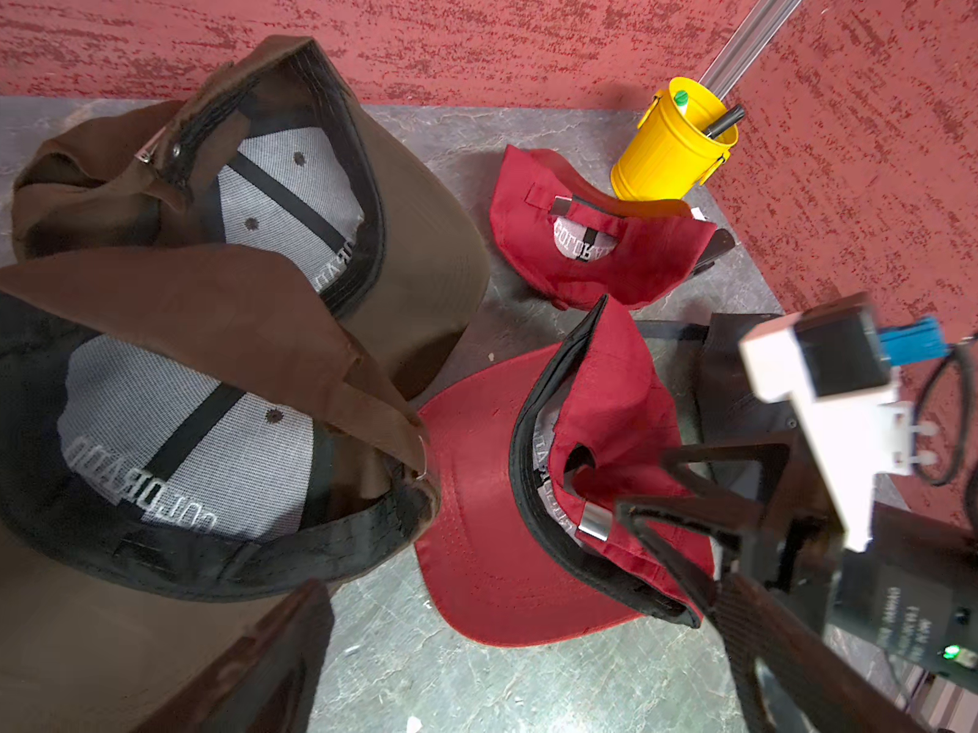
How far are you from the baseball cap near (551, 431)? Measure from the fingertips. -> ~18.1 cm.
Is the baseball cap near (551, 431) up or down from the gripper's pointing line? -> Down.
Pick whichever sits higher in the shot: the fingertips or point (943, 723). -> The fingertips.
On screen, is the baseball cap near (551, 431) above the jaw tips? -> Yes.
